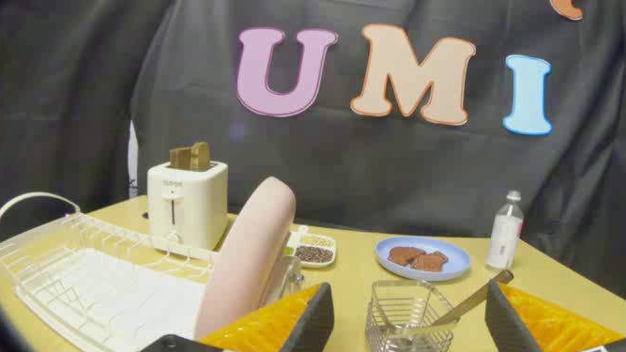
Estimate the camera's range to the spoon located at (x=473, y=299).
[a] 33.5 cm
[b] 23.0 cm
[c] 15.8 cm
[b]
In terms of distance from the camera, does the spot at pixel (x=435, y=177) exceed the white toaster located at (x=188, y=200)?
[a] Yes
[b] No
[a]
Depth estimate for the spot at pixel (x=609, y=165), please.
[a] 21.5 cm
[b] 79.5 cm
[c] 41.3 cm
[b]
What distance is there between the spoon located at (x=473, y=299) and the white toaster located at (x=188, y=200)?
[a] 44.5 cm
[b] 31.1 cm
[a]
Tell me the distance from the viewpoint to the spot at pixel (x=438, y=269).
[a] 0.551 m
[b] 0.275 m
[a]
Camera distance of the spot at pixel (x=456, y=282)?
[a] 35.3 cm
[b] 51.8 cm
[b]
